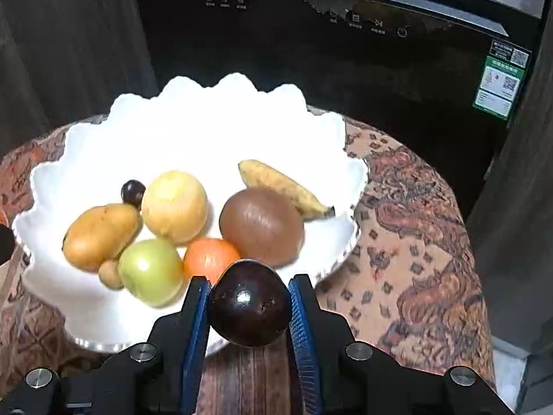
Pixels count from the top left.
Measured across, the glossy dark plum comes to 2.7 centimetres.
Of the two, the dark dishwasher and the kiwi, the farther is the dark dishwasher.
The patterned cloth at (x=415, y=257) lies at a distance from the dark dishwasher at (x=329, y=46) of about 27.0 centimetres.
